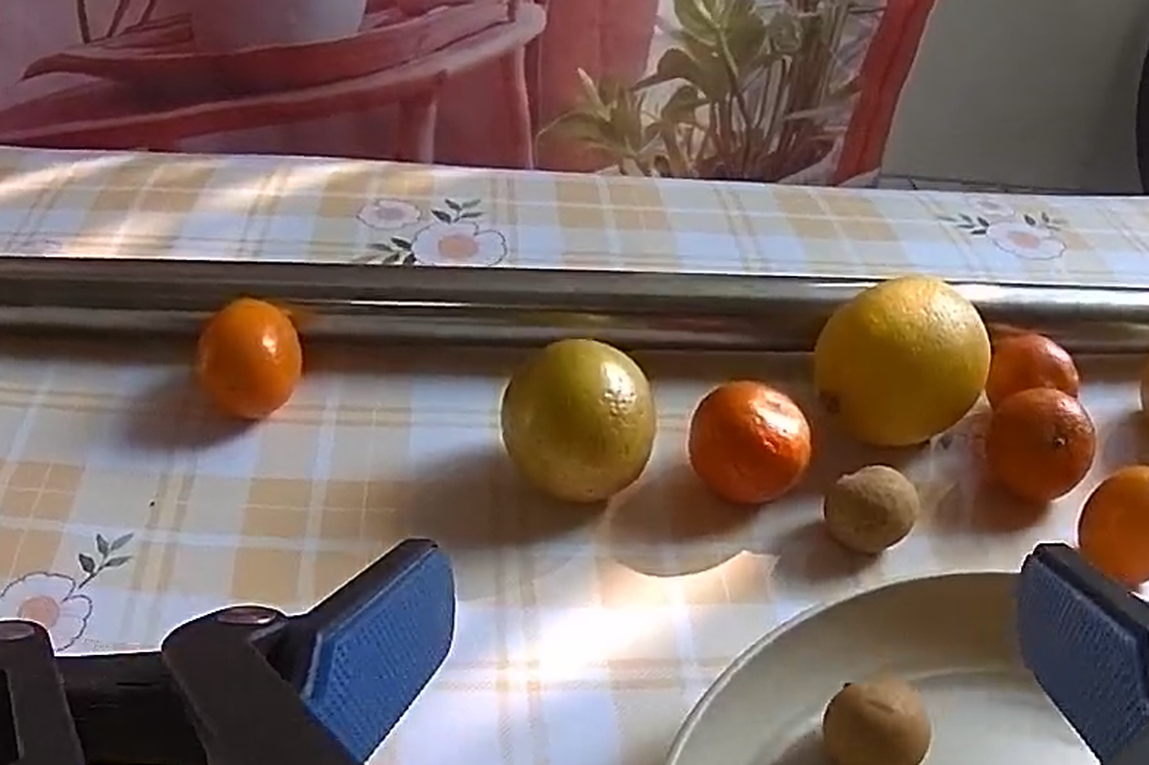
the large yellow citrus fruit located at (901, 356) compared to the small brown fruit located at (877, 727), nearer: The small brown fruit.
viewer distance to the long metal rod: 39.1 centimetres.
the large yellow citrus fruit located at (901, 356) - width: 6.0 centimetres.
